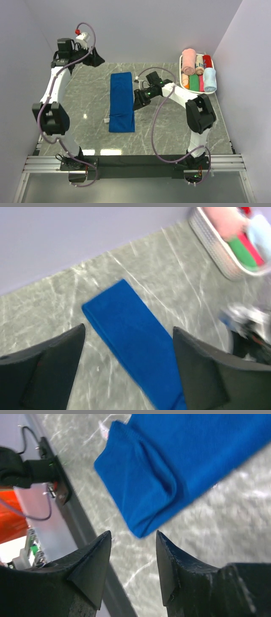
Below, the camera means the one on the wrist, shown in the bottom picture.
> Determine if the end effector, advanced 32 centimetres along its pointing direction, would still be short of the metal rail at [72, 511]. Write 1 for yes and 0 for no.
0
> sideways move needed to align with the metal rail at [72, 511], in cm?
17.7 to the left
